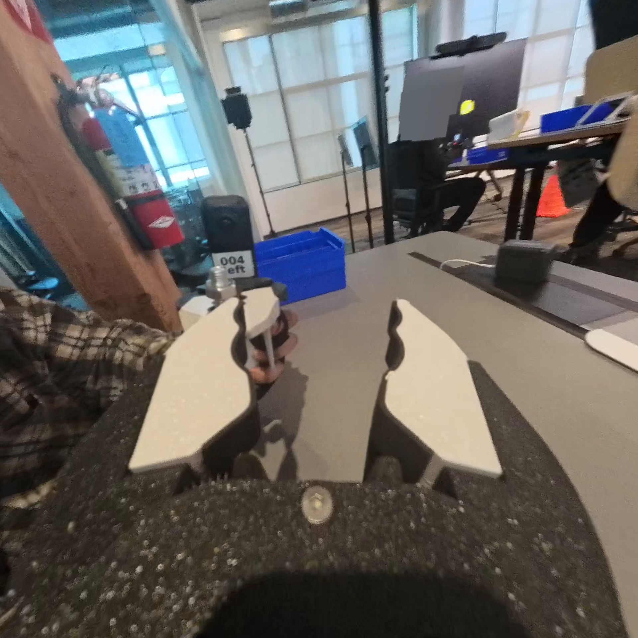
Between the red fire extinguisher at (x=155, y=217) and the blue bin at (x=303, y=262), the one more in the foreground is the blue bin.
